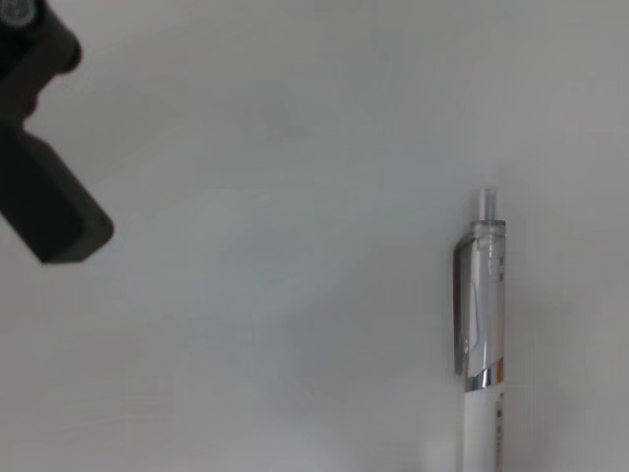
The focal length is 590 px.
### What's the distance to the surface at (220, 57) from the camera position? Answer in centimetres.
Estimated at 19.9 centimeters.

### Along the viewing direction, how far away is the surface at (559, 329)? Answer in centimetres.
Its depth is about 19.0 centimeters.

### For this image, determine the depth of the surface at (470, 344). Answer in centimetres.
I'd estimate 19.0 centimeters.

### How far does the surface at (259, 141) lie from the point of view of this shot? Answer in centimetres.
Roughly 19.6 centimeters.

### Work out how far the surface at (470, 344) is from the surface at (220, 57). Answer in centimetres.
My estimate is 12.4 centimeters.

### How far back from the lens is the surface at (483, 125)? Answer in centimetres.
19.6 centimeters, roughly.

